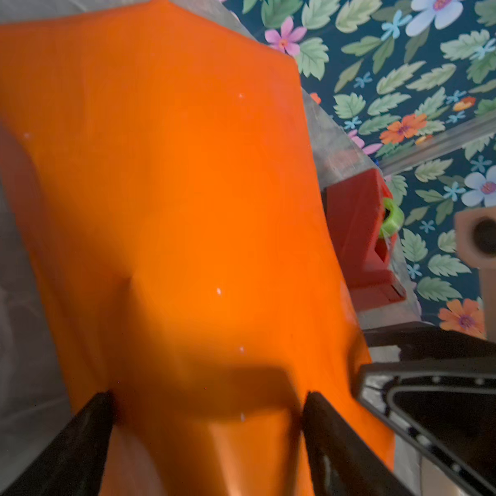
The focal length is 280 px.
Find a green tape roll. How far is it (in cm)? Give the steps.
Position in the image: (394, 222)
Edges: (391, 236), (394, 201)
Size in the image = sqrt((394 - 391)^2 + (236 - 201)^2) = 35 px
Actual size: about 3.7 cm
Distance = focal length * actual size / size in the image = 280 * 3.7 / 35 = 29.6 cm
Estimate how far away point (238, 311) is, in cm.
9.1
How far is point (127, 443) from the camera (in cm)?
8.6
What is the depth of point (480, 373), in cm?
11.7
